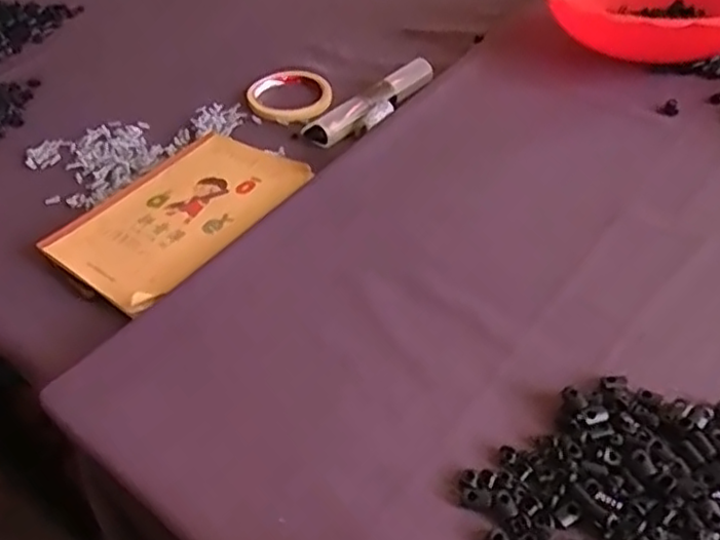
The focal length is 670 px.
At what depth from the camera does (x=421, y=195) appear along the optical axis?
54.9 centimetres

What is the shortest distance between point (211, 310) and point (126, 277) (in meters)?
0.094

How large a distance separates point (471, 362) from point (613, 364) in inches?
3.41

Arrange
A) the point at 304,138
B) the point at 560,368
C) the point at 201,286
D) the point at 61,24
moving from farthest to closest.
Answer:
the point at 61,24 → the point at 304,138 → the point at 201,286 → the point at 560,368

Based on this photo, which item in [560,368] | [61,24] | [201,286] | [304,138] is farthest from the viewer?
[61,24]

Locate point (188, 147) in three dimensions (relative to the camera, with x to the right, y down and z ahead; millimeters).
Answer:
(-178, -127, 686)

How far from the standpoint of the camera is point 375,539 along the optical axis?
35.7cm

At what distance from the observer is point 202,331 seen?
1.553 feet

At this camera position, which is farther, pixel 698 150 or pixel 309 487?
pixel 698 150

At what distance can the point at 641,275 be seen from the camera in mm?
482

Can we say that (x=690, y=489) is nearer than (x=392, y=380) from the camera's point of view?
Yes

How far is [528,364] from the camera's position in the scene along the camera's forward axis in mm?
435

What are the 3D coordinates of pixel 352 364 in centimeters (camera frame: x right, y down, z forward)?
(-0.5, 6.4, 45.1)

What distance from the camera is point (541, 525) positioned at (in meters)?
0.358

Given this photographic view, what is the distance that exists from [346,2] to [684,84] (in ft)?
1.934

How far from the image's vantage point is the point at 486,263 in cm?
49.7

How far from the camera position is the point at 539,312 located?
1.525 feet

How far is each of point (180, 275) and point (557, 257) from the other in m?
0.291

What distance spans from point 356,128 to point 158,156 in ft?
0.677

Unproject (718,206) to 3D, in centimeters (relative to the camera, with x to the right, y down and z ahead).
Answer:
(27.3, -4.8, 53.0)

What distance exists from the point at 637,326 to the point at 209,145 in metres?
0.441

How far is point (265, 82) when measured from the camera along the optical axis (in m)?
0.764

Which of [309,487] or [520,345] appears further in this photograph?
[520,345]
